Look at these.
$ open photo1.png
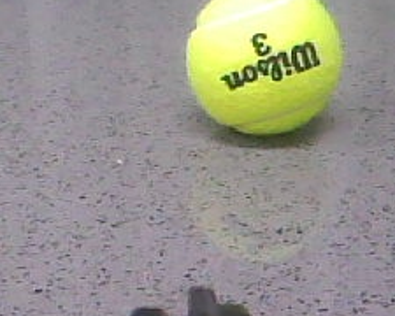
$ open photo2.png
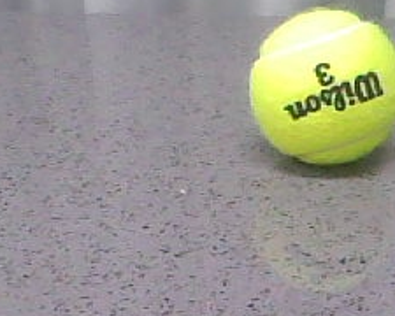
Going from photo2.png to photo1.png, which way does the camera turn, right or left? right
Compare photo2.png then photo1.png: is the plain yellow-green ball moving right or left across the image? left
